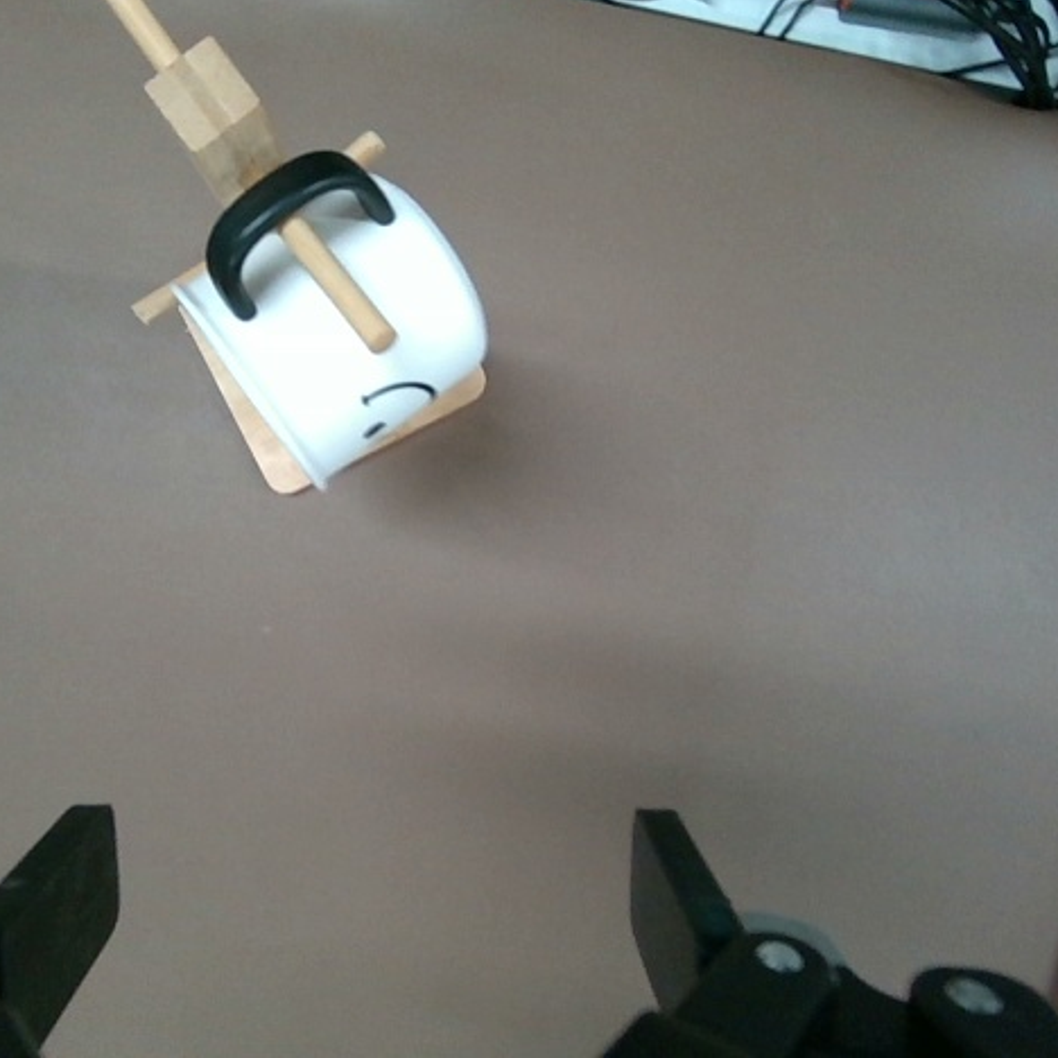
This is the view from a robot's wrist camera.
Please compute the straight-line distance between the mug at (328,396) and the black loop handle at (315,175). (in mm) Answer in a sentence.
Between the mug at (328,396) and the black loop handle at (315,175), the distance is 74 millimetres.
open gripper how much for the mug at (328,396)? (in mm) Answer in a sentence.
To grasp the mug at (328,396), the gripper must open about 88 millimetres.
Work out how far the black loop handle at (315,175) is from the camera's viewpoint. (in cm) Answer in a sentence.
Seen from the camera, the black loop handle at (315,175) lies at a depth of 26.8 centimetres.
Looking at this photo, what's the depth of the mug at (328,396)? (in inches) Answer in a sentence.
Measured from the camera, the mug at (328,396) is 12.1 inches away.
